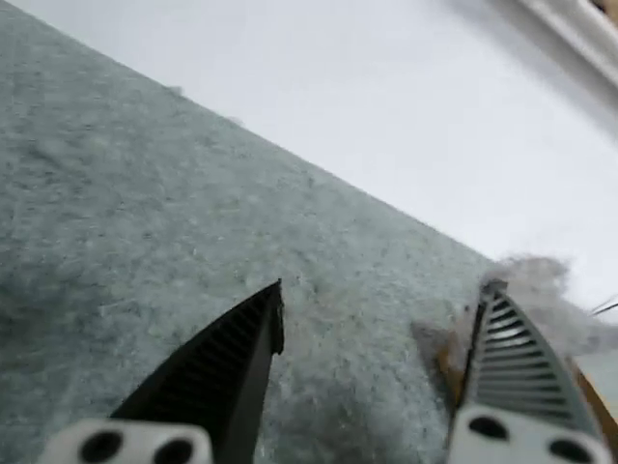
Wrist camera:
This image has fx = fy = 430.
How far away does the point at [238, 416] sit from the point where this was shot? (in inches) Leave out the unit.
3.5
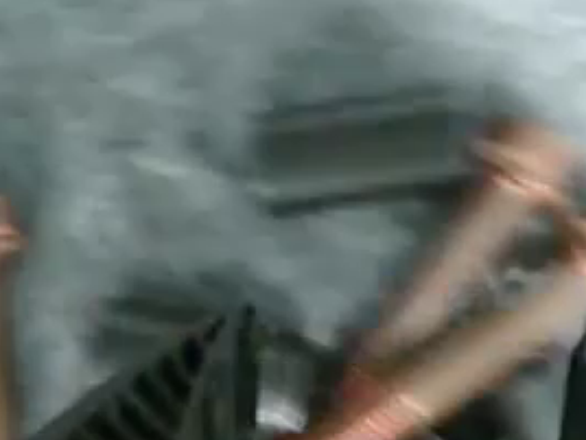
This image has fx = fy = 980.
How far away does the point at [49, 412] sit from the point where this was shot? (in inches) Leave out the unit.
6.4
